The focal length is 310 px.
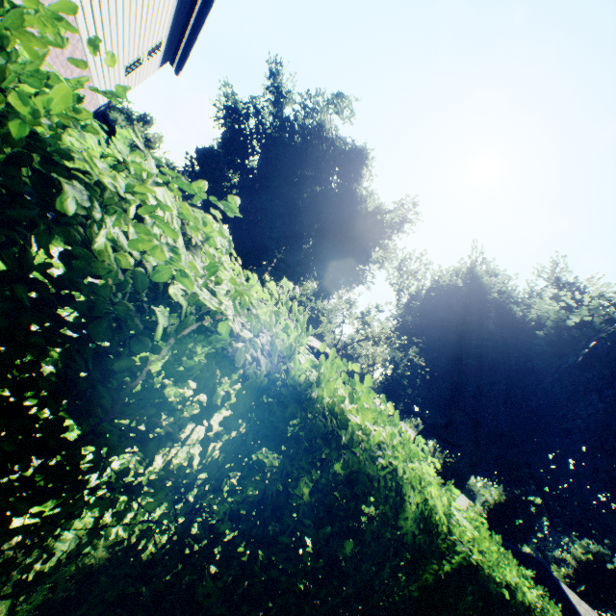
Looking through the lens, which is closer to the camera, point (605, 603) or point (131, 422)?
point (131, 422)

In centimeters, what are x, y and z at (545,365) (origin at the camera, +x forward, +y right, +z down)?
(2148, 1655, 399)

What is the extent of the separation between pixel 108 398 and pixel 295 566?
160cm

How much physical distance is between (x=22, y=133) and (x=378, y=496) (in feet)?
8.47

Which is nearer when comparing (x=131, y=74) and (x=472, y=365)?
(x=131, y=74)

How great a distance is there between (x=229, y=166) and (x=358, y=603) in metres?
38.8

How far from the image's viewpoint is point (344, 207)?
3694 centimetres

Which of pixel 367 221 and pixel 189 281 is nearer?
pixel 189 281

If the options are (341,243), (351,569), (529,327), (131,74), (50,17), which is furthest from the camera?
(341,243)

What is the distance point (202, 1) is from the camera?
766 cm

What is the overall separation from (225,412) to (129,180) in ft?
23.1

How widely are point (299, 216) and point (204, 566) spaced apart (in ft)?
122

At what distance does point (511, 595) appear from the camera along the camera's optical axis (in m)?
4.72

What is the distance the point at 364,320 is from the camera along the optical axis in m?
60.5

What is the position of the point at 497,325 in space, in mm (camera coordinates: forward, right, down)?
(21797, 13385, 1260)

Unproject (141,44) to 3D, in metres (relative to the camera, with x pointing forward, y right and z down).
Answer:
(8.09, -4.36, -6.92)

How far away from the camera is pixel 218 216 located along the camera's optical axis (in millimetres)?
1886

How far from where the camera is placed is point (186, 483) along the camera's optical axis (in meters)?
1.23

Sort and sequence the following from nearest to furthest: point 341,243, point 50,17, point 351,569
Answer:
1. point 50,17
2. point 351,569
3. point 341,243

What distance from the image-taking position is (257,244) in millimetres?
39156

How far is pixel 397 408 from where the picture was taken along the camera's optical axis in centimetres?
6044

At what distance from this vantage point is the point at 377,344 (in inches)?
2395

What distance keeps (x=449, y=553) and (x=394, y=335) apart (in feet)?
101
